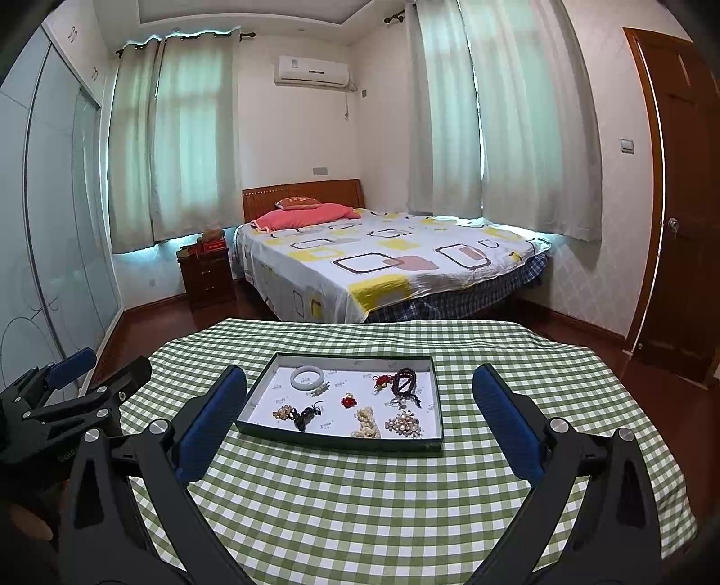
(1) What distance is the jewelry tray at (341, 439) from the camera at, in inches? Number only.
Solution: 14.2
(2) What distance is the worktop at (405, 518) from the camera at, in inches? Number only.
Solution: 10.1
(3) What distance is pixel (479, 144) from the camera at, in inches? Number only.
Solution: 67.3
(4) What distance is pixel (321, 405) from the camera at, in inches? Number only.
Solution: 18.5
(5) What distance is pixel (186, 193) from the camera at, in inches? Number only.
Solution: 82.0
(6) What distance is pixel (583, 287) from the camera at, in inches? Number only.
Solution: 52.9
